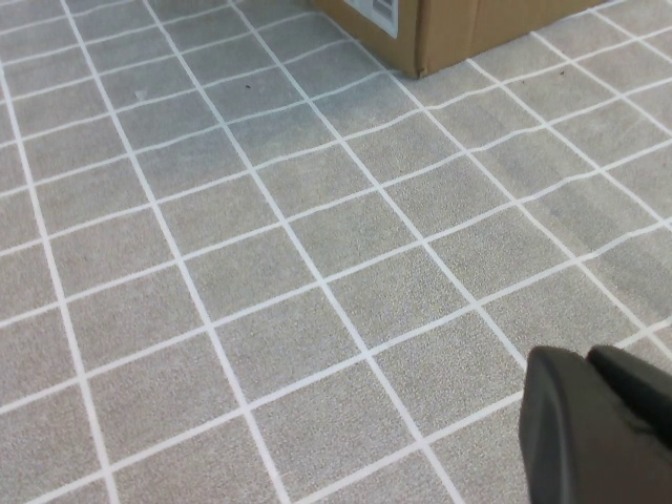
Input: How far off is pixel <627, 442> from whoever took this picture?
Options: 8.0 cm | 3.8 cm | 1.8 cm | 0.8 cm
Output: 8.0 cm
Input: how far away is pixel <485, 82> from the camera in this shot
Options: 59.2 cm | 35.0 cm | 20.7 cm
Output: 35.0 cm
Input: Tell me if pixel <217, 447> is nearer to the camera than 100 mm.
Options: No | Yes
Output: No
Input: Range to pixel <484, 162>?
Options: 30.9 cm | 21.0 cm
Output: 30.9 cm
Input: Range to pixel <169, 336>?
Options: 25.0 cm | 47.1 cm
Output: 25.0 cm
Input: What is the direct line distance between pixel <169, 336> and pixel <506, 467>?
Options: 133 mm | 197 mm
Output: 133 mm
